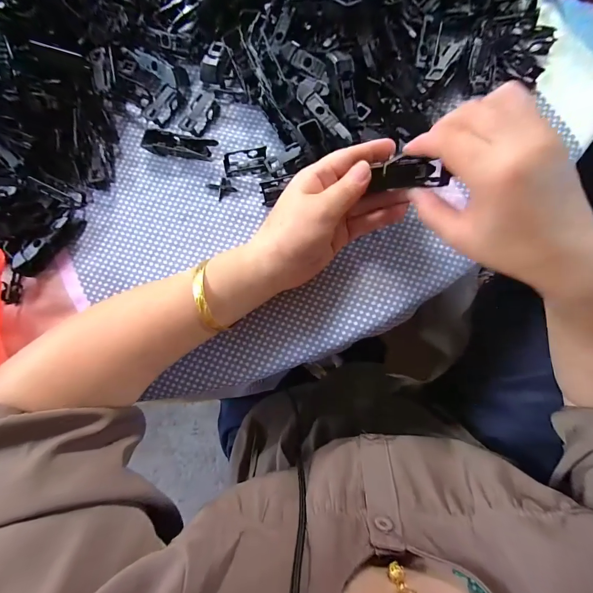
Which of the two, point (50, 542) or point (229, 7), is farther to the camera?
point (229, 7)

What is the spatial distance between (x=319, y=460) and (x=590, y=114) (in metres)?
0.376

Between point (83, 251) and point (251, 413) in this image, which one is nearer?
point (83, 251)

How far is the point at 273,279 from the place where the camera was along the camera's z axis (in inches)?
8.59

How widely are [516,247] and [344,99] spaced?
17.1 centimetres

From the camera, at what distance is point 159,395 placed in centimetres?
26.1

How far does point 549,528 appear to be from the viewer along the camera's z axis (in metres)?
0.195

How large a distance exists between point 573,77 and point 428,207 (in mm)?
200

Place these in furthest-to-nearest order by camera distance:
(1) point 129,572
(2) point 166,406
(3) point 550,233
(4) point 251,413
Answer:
(2) point 166,406 > (4) point 251,413 > (3) point 550,233 > (1) point 129,572

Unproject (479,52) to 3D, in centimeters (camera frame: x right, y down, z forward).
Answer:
(15.4, -20.5, 26.6)

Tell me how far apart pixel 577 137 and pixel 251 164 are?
0.911ft

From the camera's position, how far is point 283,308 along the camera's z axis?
0.264 m

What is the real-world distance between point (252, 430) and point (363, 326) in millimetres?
293

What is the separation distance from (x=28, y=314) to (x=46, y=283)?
31mm

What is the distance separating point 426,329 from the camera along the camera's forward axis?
2.024 ft

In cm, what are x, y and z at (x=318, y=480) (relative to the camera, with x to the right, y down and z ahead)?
(1.7, 14.5, 24.9)

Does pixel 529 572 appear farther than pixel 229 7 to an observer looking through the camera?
No

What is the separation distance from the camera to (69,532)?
163mm

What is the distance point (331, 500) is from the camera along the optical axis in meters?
0.236

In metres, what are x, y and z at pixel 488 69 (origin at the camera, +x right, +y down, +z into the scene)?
(0.162, -0.191, 0.267)

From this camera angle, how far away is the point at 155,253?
0.914 feet

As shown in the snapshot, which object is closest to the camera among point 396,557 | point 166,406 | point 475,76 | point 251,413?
point 396,557

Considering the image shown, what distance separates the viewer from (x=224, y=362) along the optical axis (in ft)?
0.857
